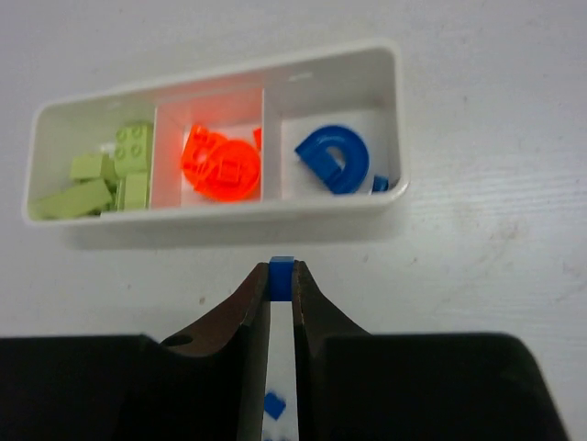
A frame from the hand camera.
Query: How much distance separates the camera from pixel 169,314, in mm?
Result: 287 millimetres
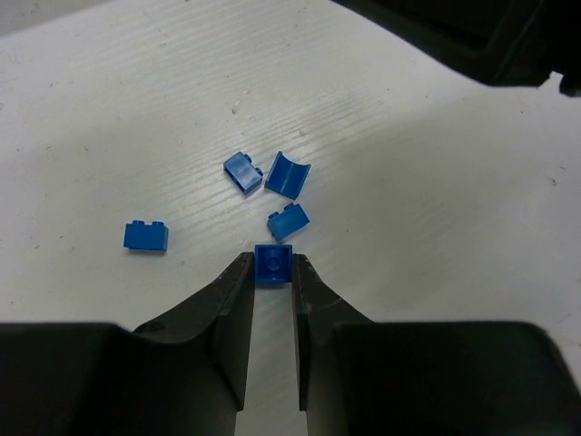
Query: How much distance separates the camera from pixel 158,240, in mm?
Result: 146 millimetres
